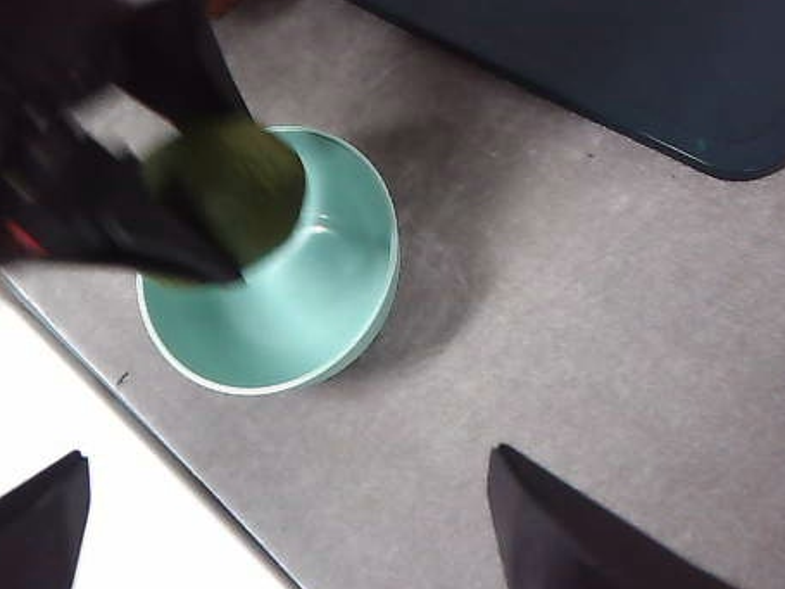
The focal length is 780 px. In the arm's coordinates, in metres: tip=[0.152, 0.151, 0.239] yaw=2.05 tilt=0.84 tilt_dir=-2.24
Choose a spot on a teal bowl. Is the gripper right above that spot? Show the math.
Teal bowl: at (306, 310)
Spot straight below the gripper: (509, 548)
Offset right in the picture: about -0.083 m
Offset up in the picture: about 0.107 m
Picture right, in the arm's axes = (cos(yaw), sin(yaw)) = (cos(2.05), sin(2.05)) = (-0.461, 0.887)
Picture up, in the arm's axes = (-sin(yaw), cos(yaw)) = (-0.887, -0.461)
Move = offset right * picture right + offset up * picture up = -0.083 * (-0.461, 0.887) + 0.107 * (-0.887, -0.461) = (-0.057, -0.123) m
Goal = tip + move = (0.152, 0.151) + (-0.057, -0.123) = (0.095, 0.028) m
Distance to move = sqrt((-0.057)^2 + (-0.123)^2) = 0.136 m
Lined up (within 0.02 m)? 0.136 >= 0.02, so no
